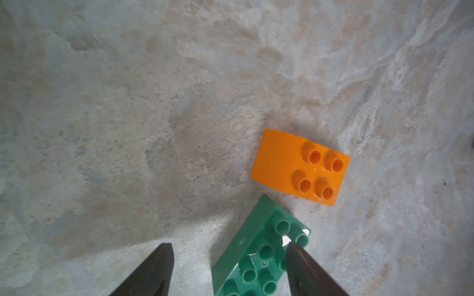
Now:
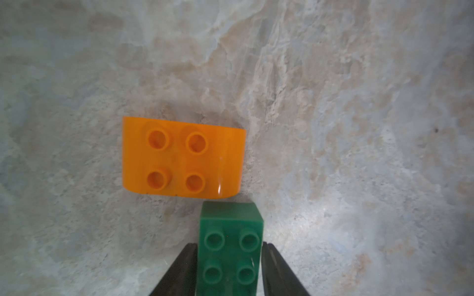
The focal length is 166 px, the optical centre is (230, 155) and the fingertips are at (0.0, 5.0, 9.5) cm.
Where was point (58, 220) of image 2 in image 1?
[183, 201]
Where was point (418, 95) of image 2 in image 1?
[440, 158]
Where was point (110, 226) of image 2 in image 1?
[224, 214]
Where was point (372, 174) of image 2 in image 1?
[405, 205]
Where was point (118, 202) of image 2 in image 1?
[237, 195]
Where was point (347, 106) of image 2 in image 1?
[402, 156]
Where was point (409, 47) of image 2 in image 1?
[441, 127]
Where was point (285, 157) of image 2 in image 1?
[358, 183]
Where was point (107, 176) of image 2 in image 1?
[235, 172]
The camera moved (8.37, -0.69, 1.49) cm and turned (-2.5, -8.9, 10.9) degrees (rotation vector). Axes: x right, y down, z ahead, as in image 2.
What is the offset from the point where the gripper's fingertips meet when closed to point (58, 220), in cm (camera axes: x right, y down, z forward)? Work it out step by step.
Match in image 1: (183, 201)
Lens distortion: small
With the camera's turn undone = (183, 201) rotated by (2.5, 8.9, -10.9) degrees = (219, 198)
Disparity in x = 219 − 58 = 161 px
Pixels from centre = 219 − 230 = -11 px
Depth = (focal length × move right − pixels from centre × move ahead) / disparity = (166 × 8.37 − (-11) × 1.49) / 161 = (1389.42 − (-16.39)) / 161 = 1405.81 / 161 = 8.7 cm
Right of the camera ≈ -9.1 cm
Down from the camera ≈ 3.2 cm
Offset = (right, down, depth) − fingertips = (-9.1, 3.2, 8.7) − (0.0, 5.0, 9.5) = (-9.1, -1.8, -0.8) cm
Would the fingertips close on that exact spot? no
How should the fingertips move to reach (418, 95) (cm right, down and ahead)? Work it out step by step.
Match in image 1: (440, 158)
Lens distortion: small
With the camera's turn undone = (440, 158) rotated by (2.5, 8.9, -10.9) degrees = (521, 97)
Disparity in x = 521 − 418 = 103 px
Pixels from centre = 521 − 230 = 291 px
Depth = (focal length × move right − pixels from centre × move ahead) / disparity = (166 × 8.37 − 291 × 1.49) / 103 = (1389.42 − 433.59) / 103 = 955.83 / 103 = 9.3 cm
Right of the camera ≈ 10.5 cm
Down from the camera ≈ -3.2 cm
Offset = (right, down, depth) − fingertips = (10.5, -3.2, 9.3) − (0.0, 5.0, 9.5) = (10.5, -8.2, -0.2) cm
Would the fingertips close on that exact spot? no
